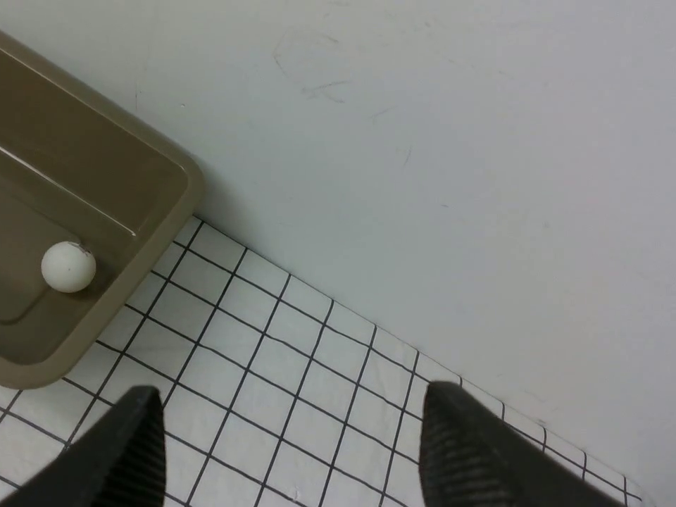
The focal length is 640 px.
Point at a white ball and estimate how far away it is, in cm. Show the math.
Position in the image: (67, 263)
Edges: (49, 248), (87, 286)
Size in the image = √((87 - 49)² + (286 - 248)²) = 54 px
Real size ≈ 4.0 cm
Distance from the camera = focal length · real size / size in the image = 640 · 4.0 / 54 = 47.4 cm
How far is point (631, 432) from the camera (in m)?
0.569
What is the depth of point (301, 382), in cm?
54.4
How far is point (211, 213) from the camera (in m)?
0.586
